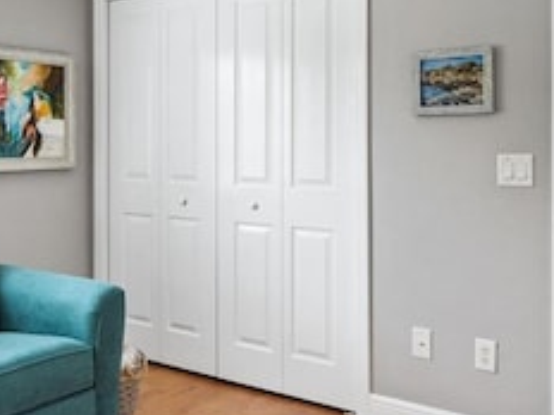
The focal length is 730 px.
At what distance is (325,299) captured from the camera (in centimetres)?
350

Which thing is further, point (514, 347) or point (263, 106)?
point (263, 106)

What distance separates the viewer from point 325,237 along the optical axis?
11.4ft

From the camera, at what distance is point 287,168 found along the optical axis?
140 inches

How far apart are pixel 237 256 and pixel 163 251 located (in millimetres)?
496

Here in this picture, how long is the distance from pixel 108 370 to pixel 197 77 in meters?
1.66

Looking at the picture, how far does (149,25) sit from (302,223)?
1.41 m

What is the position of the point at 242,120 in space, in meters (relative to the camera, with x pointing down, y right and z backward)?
(-0.45, -0.19, -3.67)

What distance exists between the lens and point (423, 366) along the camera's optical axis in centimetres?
322

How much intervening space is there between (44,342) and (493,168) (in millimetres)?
1868

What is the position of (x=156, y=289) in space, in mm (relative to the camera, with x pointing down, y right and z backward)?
(454, -691, -4068)

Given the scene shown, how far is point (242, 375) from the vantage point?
12.5 feet

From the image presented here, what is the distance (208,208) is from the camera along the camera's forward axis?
3.83 metres

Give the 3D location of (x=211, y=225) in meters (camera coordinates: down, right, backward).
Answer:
(0.09, -0.36, -3.83)

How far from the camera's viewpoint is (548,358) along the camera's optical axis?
2957 mm

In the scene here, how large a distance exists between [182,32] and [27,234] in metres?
1.37

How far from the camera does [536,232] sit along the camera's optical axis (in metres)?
2.94

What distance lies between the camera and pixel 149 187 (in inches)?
158

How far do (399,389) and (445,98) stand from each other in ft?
4.12
